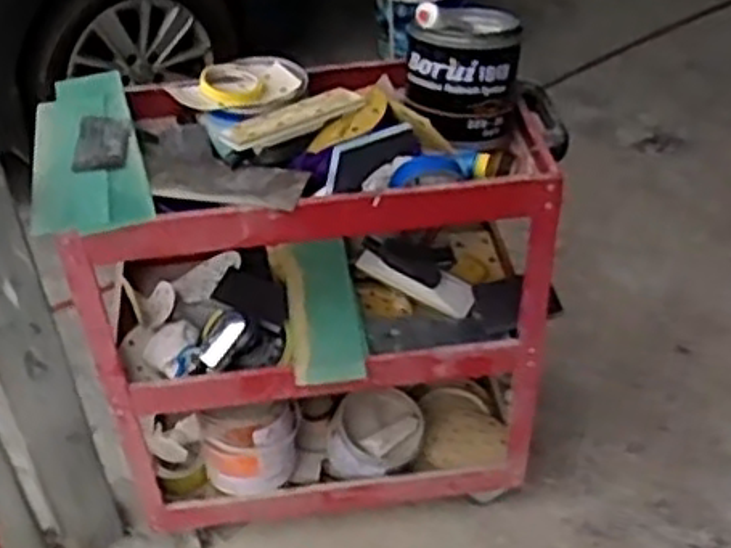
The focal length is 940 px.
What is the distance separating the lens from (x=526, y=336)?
1.402m

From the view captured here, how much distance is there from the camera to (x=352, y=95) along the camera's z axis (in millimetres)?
1304

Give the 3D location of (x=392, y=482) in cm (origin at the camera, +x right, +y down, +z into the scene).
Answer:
(4.4, 35.5, 160.6)

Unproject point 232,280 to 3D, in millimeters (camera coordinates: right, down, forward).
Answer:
(-210, 10, 1461)

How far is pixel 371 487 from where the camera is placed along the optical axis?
5.277 feet

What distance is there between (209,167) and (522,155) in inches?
17.59

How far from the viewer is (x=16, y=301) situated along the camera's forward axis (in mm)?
1233

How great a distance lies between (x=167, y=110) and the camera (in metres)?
1.413

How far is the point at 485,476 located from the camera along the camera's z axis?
1.629m

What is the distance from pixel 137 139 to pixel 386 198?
0.403 metres

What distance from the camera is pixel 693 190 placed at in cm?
247.4

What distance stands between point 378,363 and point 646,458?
26.83 inches

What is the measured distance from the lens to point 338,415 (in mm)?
1622

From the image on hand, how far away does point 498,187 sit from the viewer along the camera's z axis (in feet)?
3.958

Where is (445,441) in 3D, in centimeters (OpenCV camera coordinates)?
(13.9, 29.6, 167.7)
